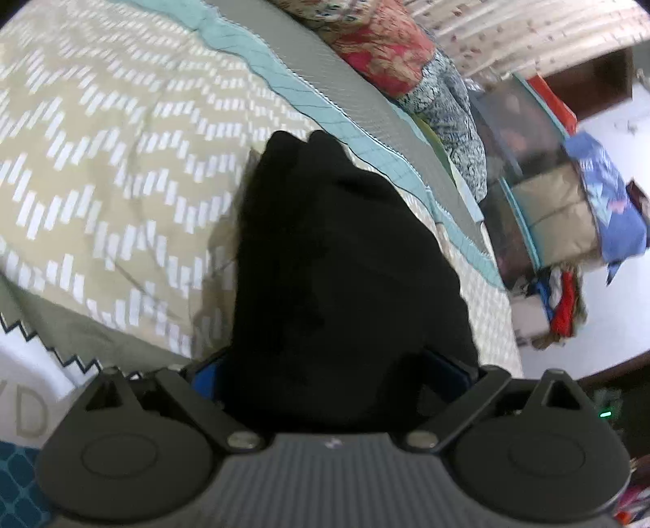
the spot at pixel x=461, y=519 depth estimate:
1.4 inches
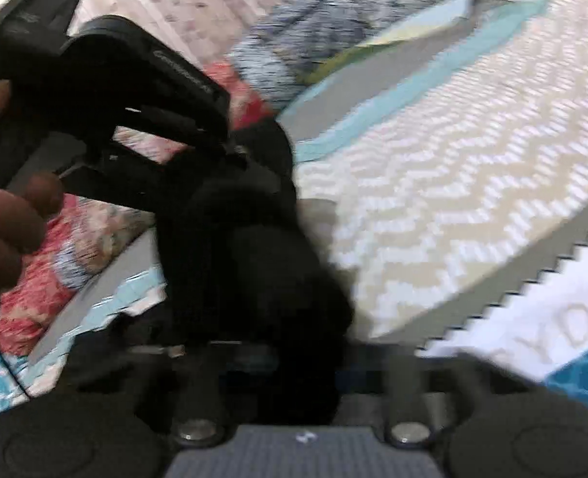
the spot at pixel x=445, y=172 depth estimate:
9.4 inches
